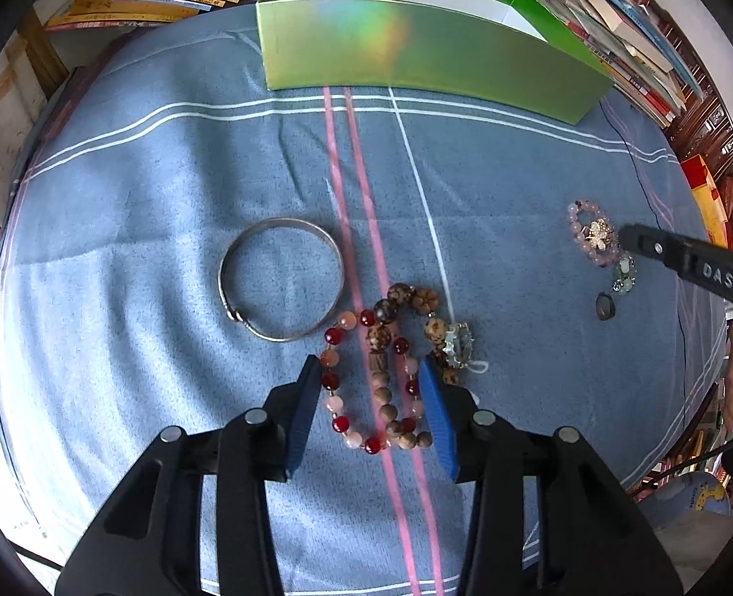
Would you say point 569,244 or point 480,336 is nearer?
point 480,336

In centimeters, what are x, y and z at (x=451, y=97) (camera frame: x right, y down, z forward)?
(6.4, -15.1, 17.6)

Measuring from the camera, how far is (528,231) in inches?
6.25

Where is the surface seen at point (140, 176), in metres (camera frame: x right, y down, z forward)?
(-0.146, -0.077, 0.135)

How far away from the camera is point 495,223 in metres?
0.16

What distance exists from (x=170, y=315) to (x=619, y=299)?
0.29 metres

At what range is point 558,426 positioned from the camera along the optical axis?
136 mm

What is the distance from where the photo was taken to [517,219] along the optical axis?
15.9 centimetres

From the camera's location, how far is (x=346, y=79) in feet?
0.52

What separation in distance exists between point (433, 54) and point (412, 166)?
0.09 m

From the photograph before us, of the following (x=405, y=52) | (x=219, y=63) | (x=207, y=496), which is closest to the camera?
(x=207, y=496)

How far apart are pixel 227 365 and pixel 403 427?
87mm

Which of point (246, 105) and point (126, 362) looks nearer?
point (126, 362)

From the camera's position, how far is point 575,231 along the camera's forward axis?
0.16 m

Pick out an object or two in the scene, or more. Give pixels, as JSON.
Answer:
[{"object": "silver bangle", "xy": [281, 281]}, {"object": "brown wooden bead bracelet", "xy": [383, 338]}, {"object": "red-and-pink bead bracelet", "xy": [332, 381]}, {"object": "small dark ring", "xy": [605, 308]}]

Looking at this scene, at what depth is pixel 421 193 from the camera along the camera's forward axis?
0.15 meters

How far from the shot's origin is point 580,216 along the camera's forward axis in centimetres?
17.0
